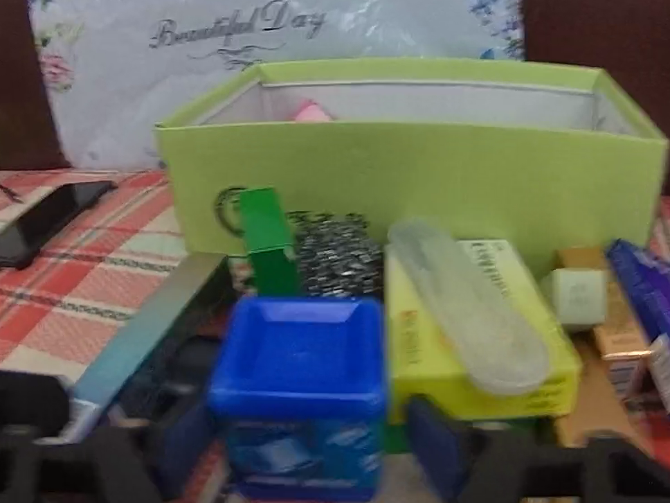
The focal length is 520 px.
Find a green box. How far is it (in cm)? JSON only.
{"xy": [539, 157], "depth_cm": 22.7}
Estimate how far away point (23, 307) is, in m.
0.303
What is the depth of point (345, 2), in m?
0.370
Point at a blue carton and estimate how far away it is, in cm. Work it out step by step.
Pixel: (297, 395)
Opposite edges: (207, 397), (385, 401)
Apparent span = sqrt((385 - 207)^2 + (401 - 397)^2) = 178 px
Real span: about 5.2 cm
Distance from the camera = focal length * real span / apparent span = 520 * 5.2 / 178 = 15.2 cm
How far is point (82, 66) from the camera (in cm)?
47.9
